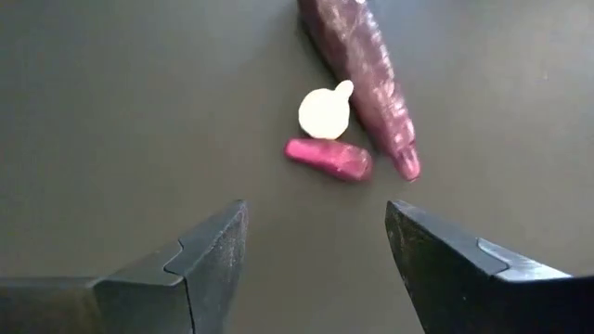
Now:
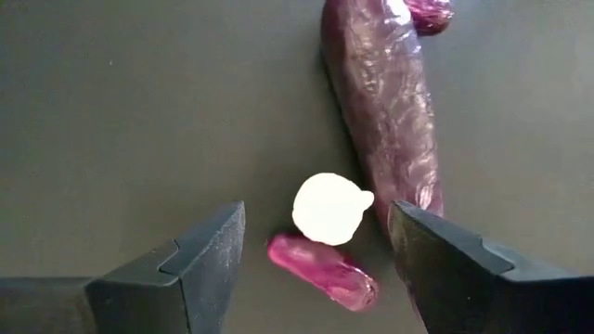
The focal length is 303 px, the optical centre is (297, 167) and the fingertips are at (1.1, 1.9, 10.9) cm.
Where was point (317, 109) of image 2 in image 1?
[305, 60]
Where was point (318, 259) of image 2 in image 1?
[324, 148]
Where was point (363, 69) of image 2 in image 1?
[332, 16]
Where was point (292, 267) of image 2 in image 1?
[305, 156]
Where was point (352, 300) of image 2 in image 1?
[354, 168]
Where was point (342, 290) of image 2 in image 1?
[346, 163]
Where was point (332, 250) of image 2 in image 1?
[333, 141]
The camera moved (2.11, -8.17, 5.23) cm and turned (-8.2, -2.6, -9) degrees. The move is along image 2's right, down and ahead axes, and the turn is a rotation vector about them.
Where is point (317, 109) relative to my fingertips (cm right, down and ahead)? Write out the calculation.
Match in image 1: (305, 60)
Lens distortion: small
Without the rotation = (305, 60) rotated by (8.2, 2.6, 9) degrees = (341, 12)
Disparity in y = 12 - 109 = -97 px
Pixels from centre = 12 - 167 = -155 px
Depth = (focal length * move down - pixels from centre * move ahead) / disparity = (303 * (-8.17) - (-155) * 5.23) / (-97) = (-2475.51 - (-810.65)) / (-97) = -1664.86 / (-97) = 17.2 cm
Right of the camera = (x - centre x) * depth / focal length = (317 - 297) * 17.2 / 303 = 1.1 cm
Down from the camera = (y - centre y) * depth / focal length = (109 - 167) * 17.2 / 303 = -3.3 cm
From the fingertips = (right, down, depth) - fingertips = (1.1, -3.3, 17.2) - (1.1, 1.9, 10.9) = (0.0, -5.2, 6.3) cm
Between the fingers? no
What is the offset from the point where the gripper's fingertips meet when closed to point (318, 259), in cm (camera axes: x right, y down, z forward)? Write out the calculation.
Match in image 1: (324, 148)
Lens distortion: small
Without the rotation = (324, 148) rotated by (8.2, 2.6, 9) degrees = (345, 109)
Disparity in y = 109 - 259 = -150 px
Pixels from centre = 109 - 167 = -58 px
Depth = (focal length * move down - pixels from centre * move ahead) / disparity = (303 * (-8.17) - (-58) * 5.23) / (-150) = (-2475.51 - (-303.34)) / (-150) = -2172.17 / (-150) = 14.5 cm
Right of the camera = (x - centre x) * depth / focal length = (318 - 297) * 14.5 / 303 = 1.0 cm
Down from the camera = (y - centre y) * depth / focal length = (259 - 167) * 14.5 / 303 = 4.4 cm
From the fingertips = (right, down, depth) - fingertips = (1.0, 4.4, 14.5) - (1.1, 1.9, 10.9) = (-0.1, 2.5, 3.6) cm
Between the fingers? no
